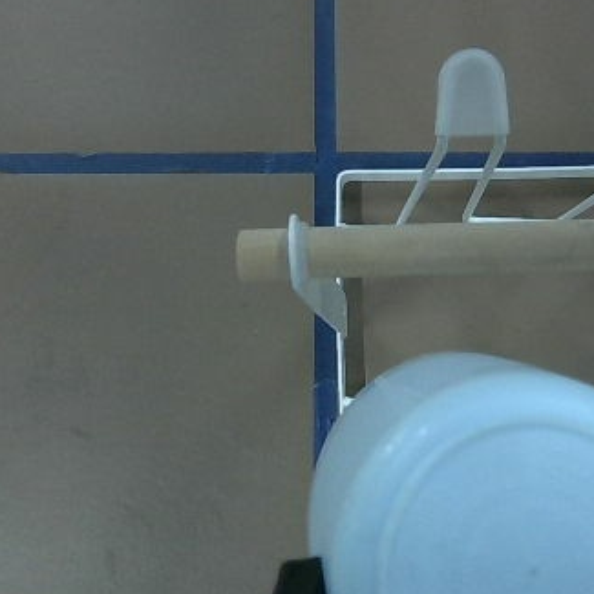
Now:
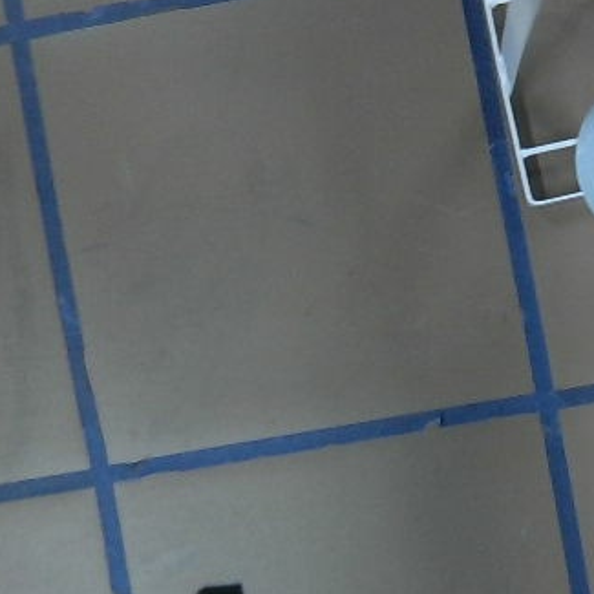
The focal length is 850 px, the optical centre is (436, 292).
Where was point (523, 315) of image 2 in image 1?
hidden
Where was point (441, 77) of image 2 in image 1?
[275, 299]
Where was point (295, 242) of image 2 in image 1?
[69, 456]
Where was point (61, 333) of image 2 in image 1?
out of view
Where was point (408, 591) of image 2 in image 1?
out of view
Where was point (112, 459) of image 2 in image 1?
out of view
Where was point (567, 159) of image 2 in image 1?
hidden
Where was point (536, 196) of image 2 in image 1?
hidden
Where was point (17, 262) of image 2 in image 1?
out of view
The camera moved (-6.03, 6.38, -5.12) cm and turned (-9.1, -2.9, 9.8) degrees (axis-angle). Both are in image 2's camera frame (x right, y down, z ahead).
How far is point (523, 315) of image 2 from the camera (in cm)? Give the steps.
Match in image 1: hidden, so can't triangulate
Estimated depth ≈ 44.2 cm
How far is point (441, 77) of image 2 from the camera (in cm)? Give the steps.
Match in image 1: (275, 299)
Lens distortion: small
Without the rotation = (275, 299) rotated by (9.1, 2.9, -9.8) degrees = (310, 188)
Shift in x = 310 - 441 = -131 px
Pixels from centre = 310 - 436 = -126 px
Depth = (focal length × move right - pixels from centre × move ahead) / shift = (850 × (-6.03) - (-126) × (-5.12)) / (-131) = (-5125.5 - 645.12) / (-131) = -5770.62 / (-131) = 44.1 cm
